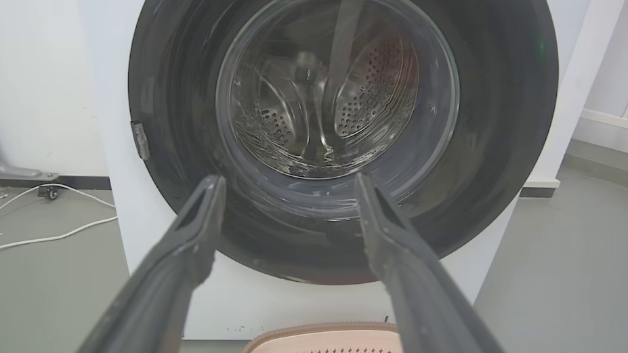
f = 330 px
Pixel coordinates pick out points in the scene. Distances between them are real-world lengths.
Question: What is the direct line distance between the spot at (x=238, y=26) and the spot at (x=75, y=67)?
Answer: 81.3 centimeters

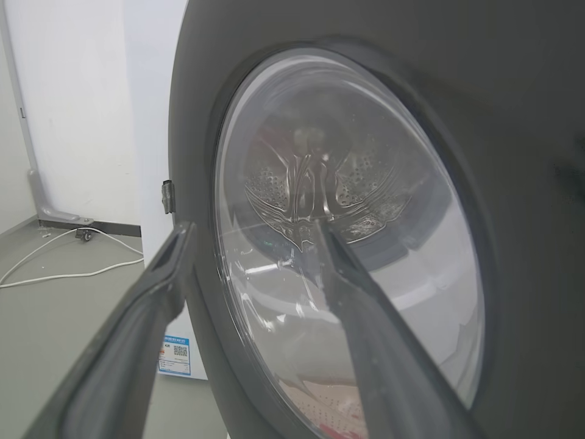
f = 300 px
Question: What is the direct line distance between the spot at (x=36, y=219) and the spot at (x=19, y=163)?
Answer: 23.3 centimeters

